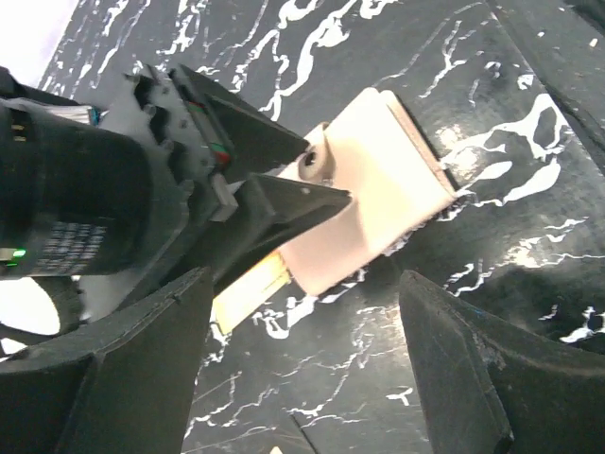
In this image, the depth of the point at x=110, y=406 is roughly 77 millimetres.
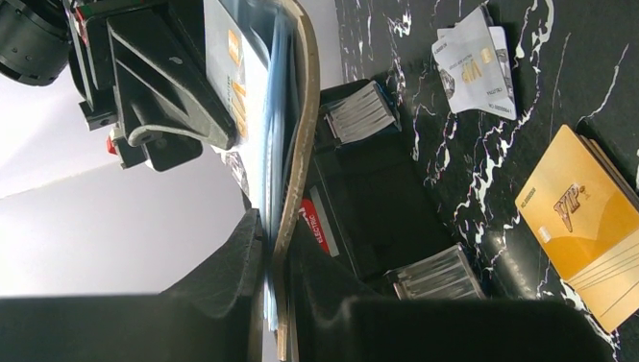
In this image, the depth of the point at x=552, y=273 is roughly 274 millimetres.
